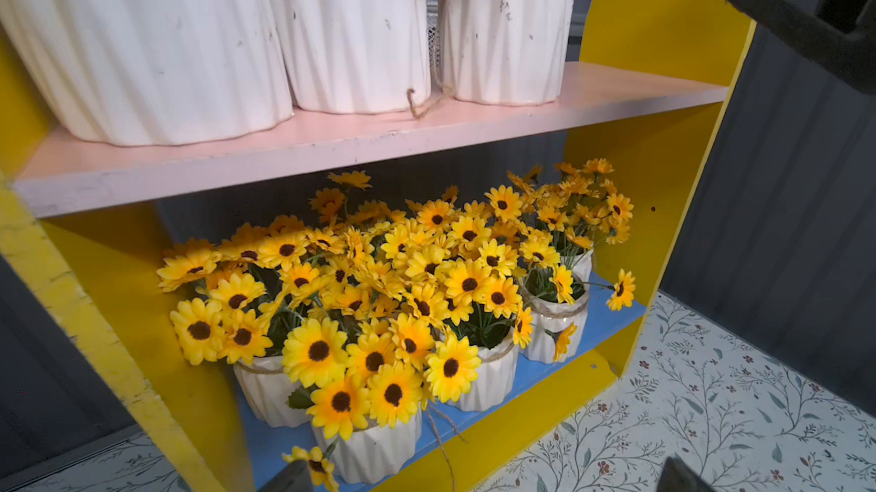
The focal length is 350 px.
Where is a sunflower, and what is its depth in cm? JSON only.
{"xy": [313, 345], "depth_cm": 21.1}
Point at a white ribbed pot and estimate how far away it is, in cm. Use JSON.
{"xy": [149, 45], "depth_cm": 12.9}
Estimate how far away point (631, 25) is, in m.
0.413
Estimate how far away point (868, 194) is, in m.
0.532
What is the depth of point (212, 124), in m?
0.146
